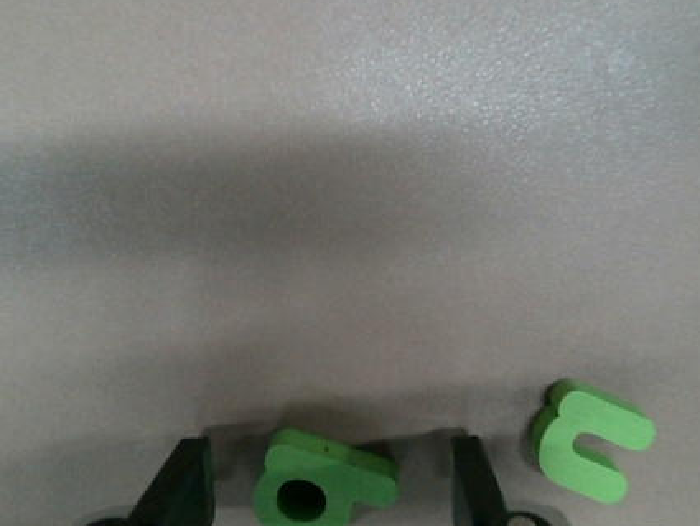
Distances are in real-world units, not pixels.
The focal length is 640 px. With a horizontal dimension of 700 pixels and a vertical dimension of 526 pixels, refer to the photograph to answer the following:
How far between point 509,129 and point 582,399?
64mm

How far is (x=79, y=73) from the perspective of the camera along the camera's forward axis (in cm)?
14.4

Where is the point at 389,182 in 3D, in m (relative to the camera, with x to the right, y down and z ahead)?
(0.009, -0.019, 0.146)

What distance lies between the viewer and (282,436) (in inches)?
6.09

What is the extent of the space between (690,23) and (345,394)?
0.117 meters

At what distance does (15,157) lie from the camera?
148 mm

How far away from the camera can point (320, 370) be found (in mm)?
154

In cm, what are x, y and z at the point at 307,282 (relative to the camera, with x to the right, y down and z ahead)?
(-1.0, 0.4, 15.1)

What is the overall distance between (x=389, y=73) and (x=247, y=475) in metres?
0.102

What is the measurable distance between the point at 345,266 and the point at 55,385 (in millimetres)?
76

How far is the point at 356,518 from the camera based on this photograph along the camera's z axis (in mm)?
161

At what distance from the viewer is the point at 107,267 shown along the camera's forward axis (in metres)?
0.151

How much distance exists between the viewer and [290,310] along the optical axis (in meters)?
0.152

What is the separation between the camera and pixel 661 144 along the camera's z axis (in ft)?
0.469

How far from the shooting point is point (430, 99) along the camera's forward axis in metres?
0.143

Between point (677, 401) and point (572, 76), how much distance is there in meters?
0.082

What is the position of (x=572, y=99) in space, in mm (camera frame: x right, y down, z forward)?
(51, -37, 142)

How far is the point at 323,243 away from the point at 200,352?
0.040 m
